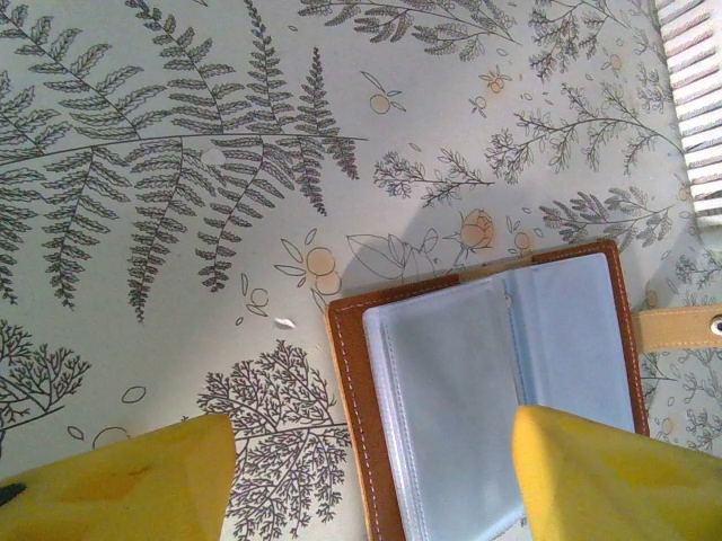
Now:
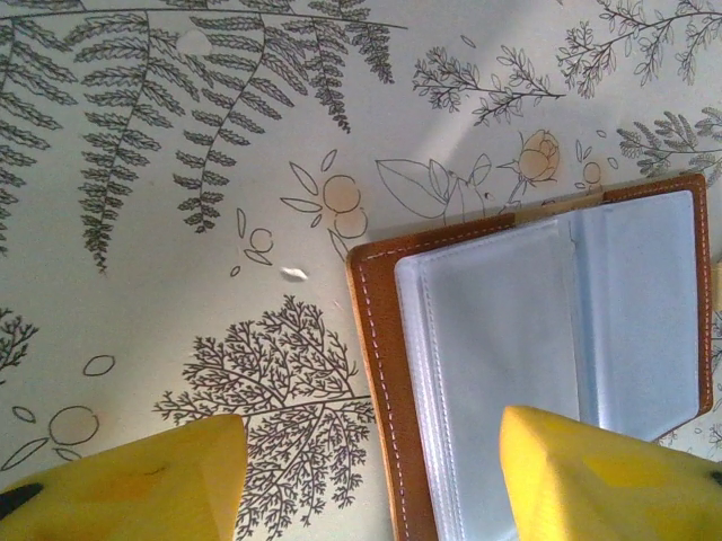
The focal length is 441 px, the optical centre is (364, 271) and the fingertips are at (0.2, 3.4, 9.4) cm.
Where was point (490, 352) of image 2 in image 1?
[442, 385]
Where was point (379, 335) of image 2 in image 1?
[352, 370]
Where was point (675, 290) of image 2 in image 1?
[600, 335]
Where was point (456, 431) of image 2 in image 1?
[418, 450]
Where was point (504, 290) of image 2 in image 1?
[451, 334]
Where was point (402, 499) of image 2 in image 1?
[375, 513]
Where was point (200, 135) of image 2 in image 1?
[215, 220]
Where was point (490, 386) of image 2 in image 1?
[444, 413]
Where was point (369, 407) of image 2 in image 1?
[346, 433]
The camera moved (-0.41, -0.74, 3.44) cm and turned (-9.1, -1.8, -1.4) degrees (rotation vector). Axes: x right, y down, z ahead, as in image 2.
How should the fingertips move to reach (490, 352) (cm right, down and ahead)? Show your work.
Match in image 1: (442, 385)
Lens distortion: small
With the camera's turn undone = (442, 385) rotated by (9.1, 1.8, 1.4) degrees = (452, 315)
Shift in x = 452 - 490 = -38 px
Pixels from centre = 452 - 364 = 88 px
Depth = (focal length * move right - pixels from centre * move ahead) / shift = (441 * (-0.41) - 88 * 3.44) / (-38) = (-180.81 - 302.72) / (-38) = -483.53 / (-38) = 12.7 cm
Right of the camera = (x - centre x) * depth / focal length = (490 - 364) * 12.7 / 441 = 3.6 cm
Down from the camera = (y - centre y) * depth / focal length = (352 - 271) * 12.7 / 441 = 2.3 cm
Offset = (right, down, depth) - fingertips = (3.6, 2.3, 12.7) - (0.2, 3.4, 9.4) = (3.4, -1.1, 3.3) cm
Is that point where the fingertips would close? no
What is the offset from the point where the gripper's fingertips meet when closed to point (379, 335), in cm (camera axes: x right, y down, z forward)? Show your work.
Match in image 1: (352, 370)
Lens distortion: small
With the camera's turn undone = (352, 370) rotated by (9.1, 1.8, 1.4) degrees = (364, 298)
Shift in y = 298 - 335 = -37 px
Pixels from centre = 298 - 271 = 27 px
Depth = (focal length * move down - pixels from centre * move ahead) / shift = (441 * (-0.74) - 27 * 3.44) / (-37) = (-326.34 - 92.88) / (-37) = -419.22 / (-37) = 11.3 cm
Right of the camera = (x - centre x) * depth / focal length = (379 - 364) * 11.3 / 441 = 0.4 cm
Down from the camera = (y - centre y) * depth / focal length = (335 - 271) * 11.3 / 441 = 1.6 cm
Offset = (right, down, depth) - fingertips = (0.4, 1.6, 11.3) - (0.2, 3.4, 9.4) = (0.2, -1.8, 1.9) cm
Is that point where the fingertips would close? no
